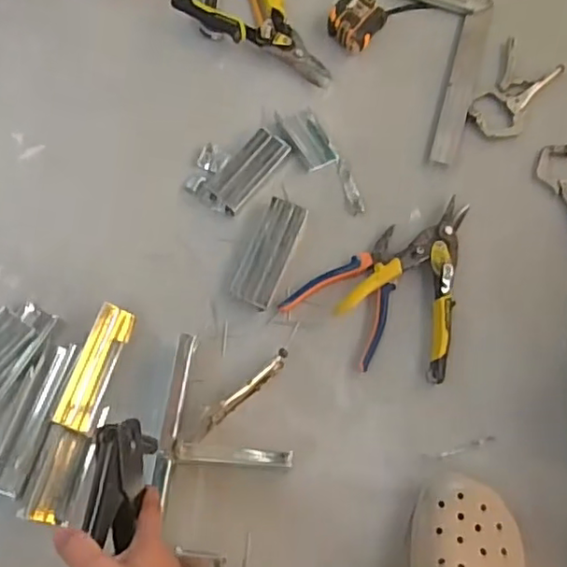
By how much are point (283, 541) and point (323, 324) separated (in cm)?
24.3

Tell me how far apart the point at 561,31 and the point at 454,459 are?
2.125ft

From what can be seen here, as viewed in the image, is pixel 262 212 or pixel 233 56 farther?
pixel 233 56

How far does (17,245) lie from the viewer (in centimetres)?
78.0

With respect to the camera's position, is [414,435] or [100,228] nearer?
[414,435]

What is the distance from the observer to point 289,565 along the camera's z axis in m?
0.647

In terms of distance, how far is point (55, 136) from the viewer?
2.722ft

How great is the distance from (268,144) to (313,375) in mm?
305

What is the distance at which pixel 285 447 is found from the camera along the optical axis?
0.688 m

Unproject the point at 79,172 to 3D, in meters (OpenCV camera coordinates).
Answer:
(-0.265, -0.145, 0.816)

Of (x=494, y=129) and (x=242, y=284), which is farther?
(x=494, y=129)

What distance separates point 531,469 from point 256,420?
1.018 feet

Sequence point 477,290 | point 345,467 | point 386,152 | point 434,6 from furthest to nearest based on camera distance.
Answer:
point 434,6 → point 386,152 → point 477,290 → point 345,467

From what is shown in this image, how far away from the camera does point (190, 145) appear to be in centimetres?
82.3

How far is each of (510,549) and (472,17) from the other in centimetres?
72.2

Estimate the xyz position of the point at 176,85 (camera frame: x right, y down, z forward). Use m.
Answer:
(-0.146, -0.270, 0.853)

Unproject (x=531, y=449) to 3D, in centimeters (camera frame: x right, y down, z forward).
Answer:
(27.8, 18.6, 68.6)

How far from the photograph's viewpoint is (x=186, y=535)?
0.649 metres

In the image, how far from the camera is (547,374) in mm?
721

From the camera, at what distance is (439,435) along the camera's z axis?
26.97 inches

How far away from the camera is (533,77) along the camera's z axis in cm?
87.3

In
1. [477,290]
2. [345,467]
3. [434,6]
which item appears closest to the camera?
[345,467]

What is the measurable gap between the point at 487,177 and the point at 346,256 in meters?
0.224
